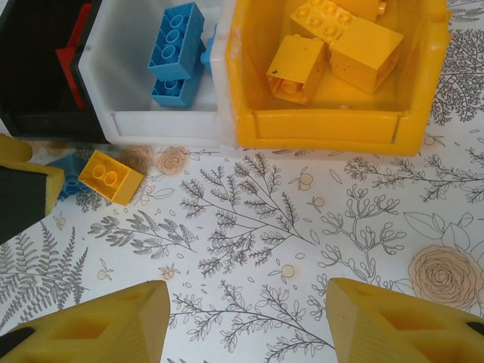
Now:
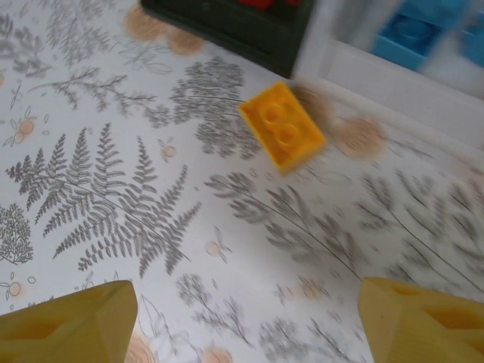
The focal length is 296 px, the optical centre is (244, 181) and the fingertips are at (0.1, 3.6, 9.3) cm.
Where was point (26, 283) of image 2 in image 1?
out of view
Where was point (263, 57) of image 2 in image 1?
[88, 137]
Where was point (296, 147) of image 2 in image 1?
[118, 183]
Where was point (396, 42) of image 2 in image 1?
[162, 95]
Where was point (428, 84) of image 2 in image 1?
[177, 114]
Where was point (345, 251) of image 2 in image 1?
[182, 237]
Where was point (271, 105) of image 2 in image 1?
[96, 166]
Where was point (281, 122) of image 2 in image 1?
[106, 173]
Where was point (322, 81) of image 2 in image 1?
[121, 137]
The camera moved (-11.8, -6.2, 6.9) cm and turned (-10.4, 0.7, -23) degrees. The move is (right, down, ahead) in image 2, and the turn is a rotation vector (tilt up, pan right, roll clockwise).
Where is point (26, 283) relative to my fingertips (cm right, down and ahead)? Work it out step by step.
In image 1: out of view, so can't triangulate
Depth by eye ≈ 20.2 cm
Right of the camera ≈ -15.1 cm
Down from the camera ≈ 7.1 cm
Offset = (right, down, depth) - fingertips = (-15.1, 7.1, 20.2) - (0.1, 3.6, 9.3) = (-15.2, 3.5, 10.9) cm
Between the fingers? no
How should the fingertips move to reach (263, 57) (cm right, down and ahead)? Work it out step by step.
In image 1: (88, 137)
Lens distortion: small
Corrected for the turn = (88, 137) rotated by (10.4, -0.7, 23) degrees = (116, 17)
Shift in x = 116 - 263 = -147 px
Pixels from centre = 116 - 244 = -128 px
Depth = (focal length × move right - pixels from centre × move ahead) / shift = (296 × (-11.8) - (-128) × 6.9) / (-147) = (-3492.8 - (-883.2)) / (-147) = -2609.6 / (-147) = 17.8 cm
Right of the camera = (x - centre x) × depth / focal length = (263 - 244) × 17.8 / 296 = 1.1 cm
Down from the camera = (y - centre y) × depth / focal length = (57 - 181) × 17.8 / 296 = -7.5 cm
Offset = (right, down, depth) - fingertips = (1.1, -7.5, 17.8) - (0.1, 3.6, 9.3) = (1.0, -11.1, 8.5) cm
Between the fingers? no
